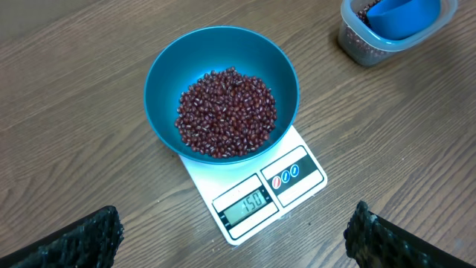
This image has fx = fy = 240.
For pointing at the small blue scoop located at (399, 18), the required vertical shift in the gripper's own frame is up.
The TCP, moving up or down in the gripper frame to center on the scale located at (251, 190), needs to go 5.0 inches down.
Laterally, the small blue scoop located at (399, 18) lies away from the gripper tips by 8.8 inches to the right.
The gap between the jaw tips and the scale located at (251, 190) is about 8.6 inches.
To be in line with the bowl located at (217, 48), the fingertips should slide 1.1 inches to the left.
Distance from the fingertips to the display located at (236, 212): 8.5 inches.
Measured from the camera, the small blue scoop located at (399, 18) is 13.1 inches away.
